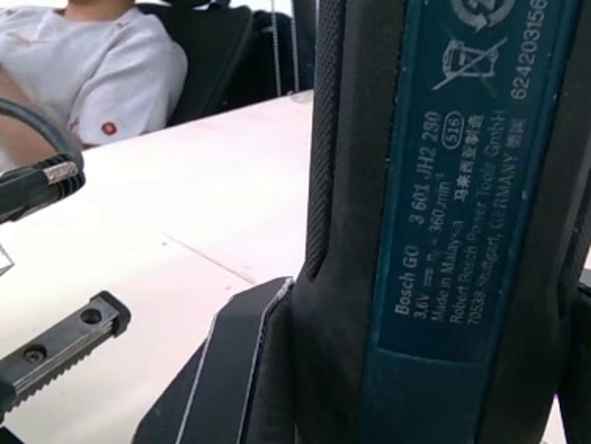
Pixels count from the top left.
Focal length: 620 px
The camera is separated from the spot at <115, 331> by 16.7 centimetres.
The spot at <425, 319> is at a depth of 6.8 centimetres.
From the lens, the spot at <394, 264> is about 6.7 centimetres away.
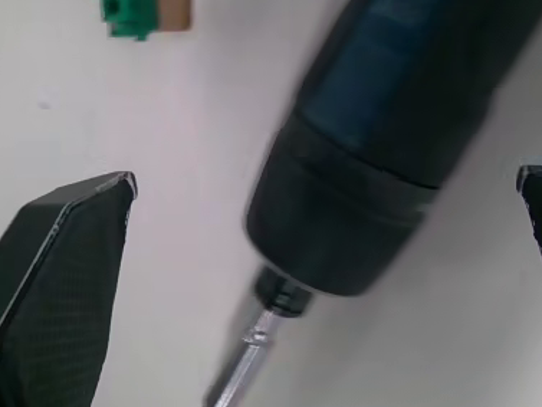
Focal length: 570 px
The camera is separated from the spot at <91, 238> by 8.0 centimetres.
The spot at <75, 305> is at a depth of 7.5 centimetres.
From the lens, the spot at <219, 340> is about 16.9 centimetres away.
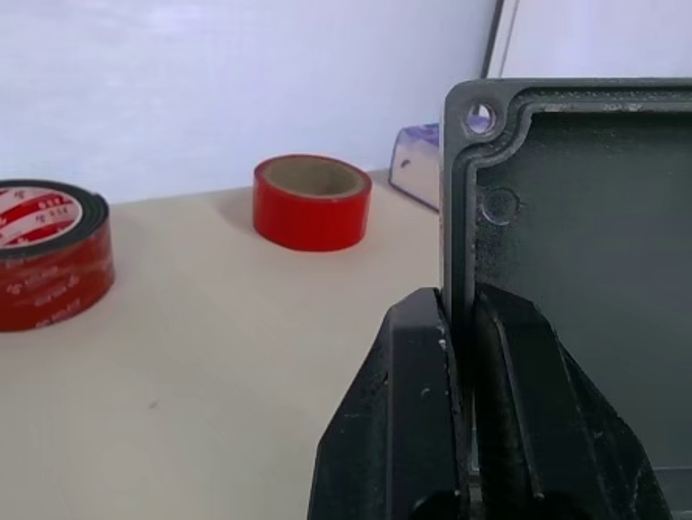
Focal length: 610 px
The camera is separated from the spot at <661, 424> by 10.7 centimetres.
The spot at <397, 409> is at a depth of 6.6 centimetres.
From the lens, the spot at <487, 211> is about 10.2 centimetres away.
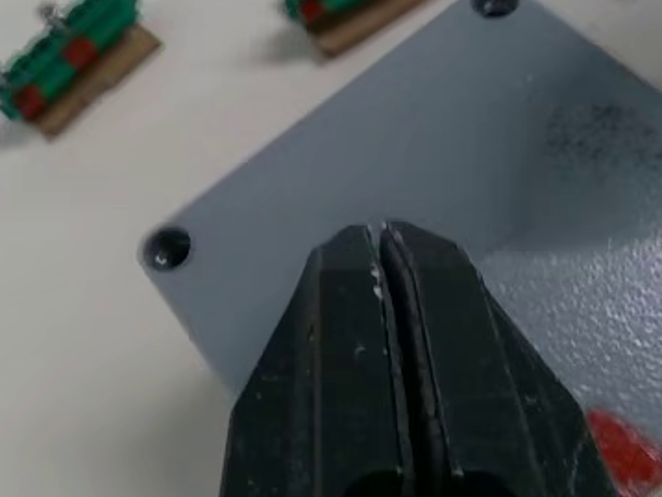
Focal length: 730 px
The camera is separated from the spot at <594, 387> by 9.9 centimetres.
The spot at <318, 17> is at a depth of 18.2 centimetres.
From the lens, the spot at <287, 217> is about 11.8 centimetres away.
